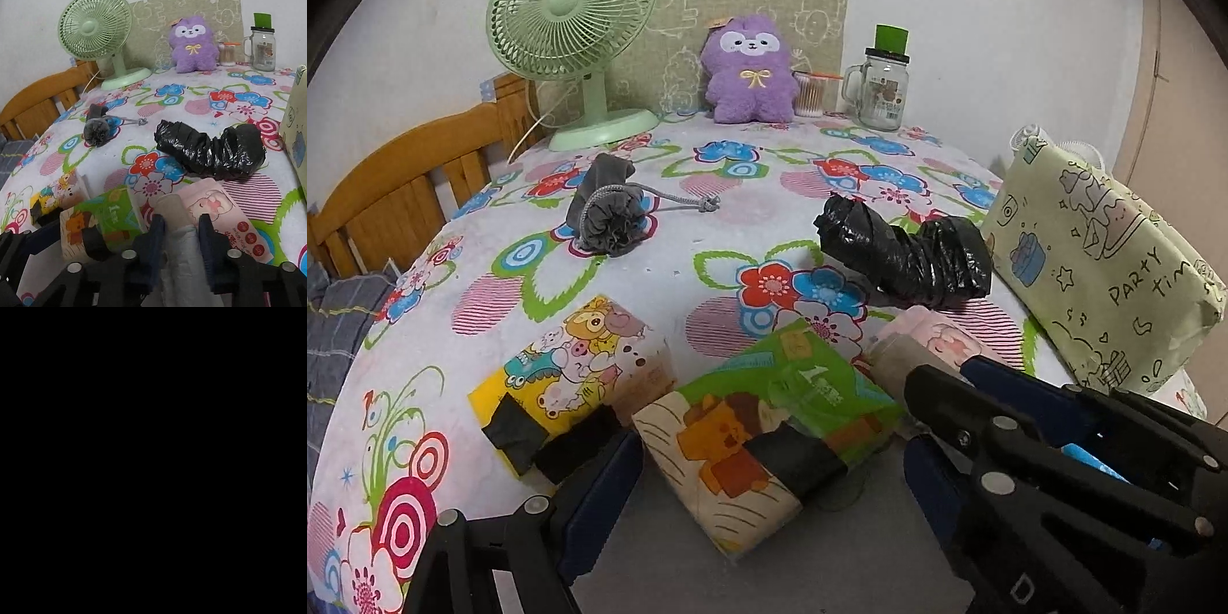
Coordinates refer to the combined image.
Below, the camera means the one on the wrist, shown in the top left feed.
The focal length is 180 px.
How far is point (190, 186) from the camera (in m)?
0.16
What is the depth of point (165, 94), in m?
0.35
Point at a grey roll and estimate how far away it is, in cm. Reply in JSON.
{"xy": [185, 255], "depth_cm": 10.5}
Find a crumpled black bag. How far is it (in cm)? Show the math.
Position in the image: (211, 150)
Edge pixels: (156, 148), (265, 153)
Apparent span = √((265 − 156)² + (153 − 148)²) = 109 px
Real span ≈ 10.2 cm
Distance from the camera = focal length × real span ÷ apparent span = 180 × 10.2 ÷ 109 = 16.8 cm
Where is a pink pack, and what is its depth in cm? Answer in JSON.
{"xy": [223, 211], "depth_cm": 13.5}
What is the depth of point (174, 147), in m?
0.16
